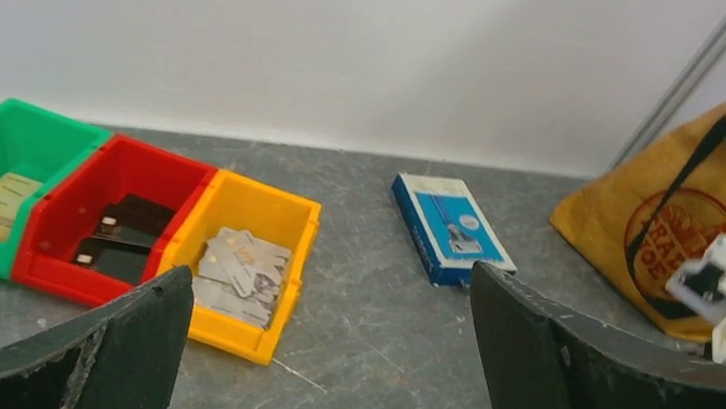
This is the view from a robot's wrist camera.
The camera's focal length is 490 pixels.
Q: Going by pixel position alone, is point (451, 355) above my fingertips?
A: No.
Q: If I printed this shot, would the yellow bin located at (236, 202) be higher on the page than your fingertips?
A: Yes.
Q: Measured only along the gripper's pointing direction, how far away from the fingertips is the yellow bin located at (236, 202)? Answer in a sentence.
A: The yellow bin located at (236, 202) lies ahead of the gripper tips, along the gripper axis, by 28.2 centimeters.
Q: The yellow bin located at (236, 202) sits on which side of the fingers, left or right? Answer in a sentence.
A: To grasp the yellow bin located at (236, 202), the jaws have to slide left.
